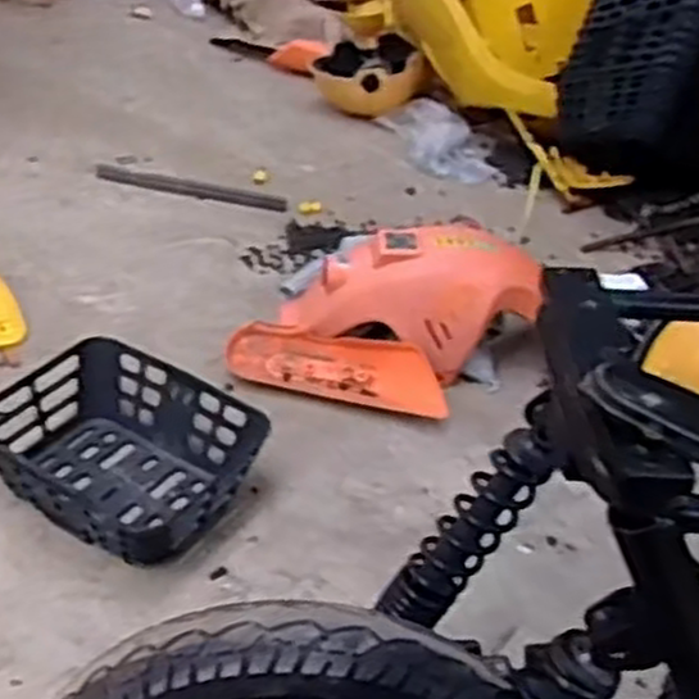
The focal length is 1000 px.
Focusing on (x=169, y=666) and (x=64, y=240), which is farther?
(x=64, y=240)

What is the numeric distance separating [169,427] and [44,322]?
39.3 cm

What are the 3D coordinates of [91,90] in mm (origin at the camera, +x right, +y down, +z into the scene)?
(-616, -616, 2355)

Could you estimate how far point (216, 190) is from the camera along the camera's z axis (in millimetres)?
2053

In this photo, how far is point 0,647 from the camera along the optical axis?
1.090 m

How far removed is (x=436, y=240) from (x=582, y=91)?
84.5 cm

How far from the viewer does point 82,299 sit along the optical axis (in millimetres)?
1695

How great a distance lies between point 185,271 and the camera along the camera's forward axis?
1.808 m

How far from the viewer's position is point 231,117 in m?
2.330

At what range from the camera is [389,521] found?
1326 mm

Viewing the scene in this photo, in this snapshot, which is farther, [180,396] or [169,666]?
[180,396]

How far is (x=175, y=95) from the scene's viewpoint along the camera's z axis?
235.1 centimetres

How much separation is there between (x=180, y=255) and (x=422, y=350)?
559 mm

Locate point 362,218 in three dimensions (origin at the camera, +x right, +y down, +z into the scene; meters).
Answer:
(0.023, -0.266, 2.046)

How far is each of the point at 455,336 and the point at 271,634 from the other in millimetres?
934

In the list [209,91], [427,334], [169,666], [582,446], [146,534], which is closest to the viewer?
[582,446]

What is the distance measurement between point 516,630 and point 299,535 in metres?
0.289

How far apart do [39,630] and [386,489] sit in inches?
19.37

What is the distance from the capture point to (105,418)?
1.386 meters

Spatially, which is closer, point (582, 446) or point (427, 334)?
point (582, 446)

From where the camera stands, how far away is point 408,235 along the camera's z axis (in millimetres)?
1535

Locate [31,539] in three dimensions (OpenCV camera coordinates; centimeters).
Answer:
(-40.2, 23.9, 123.5)

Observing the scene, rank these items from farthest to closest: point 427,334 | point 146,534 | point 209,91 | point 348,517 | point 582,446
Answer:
point 209,91, point 427,334, point 348,517, point 146,534, point 582,446
